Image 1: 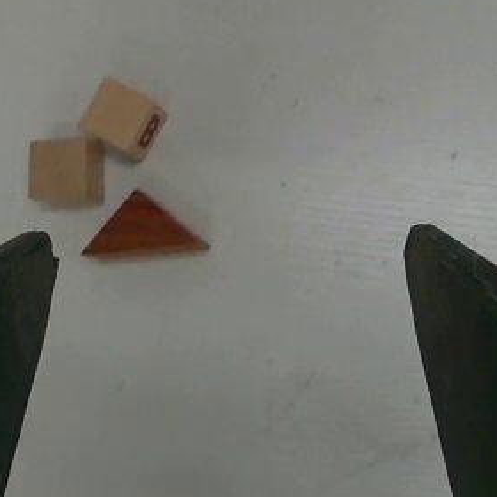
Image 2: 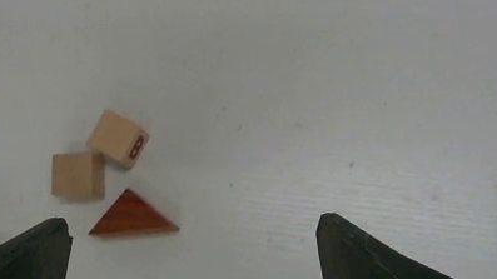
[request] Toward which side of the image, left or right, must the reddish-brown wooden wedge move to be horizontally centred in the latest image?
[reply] right
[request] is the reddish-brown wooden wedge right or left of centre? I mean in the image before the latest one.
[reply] left
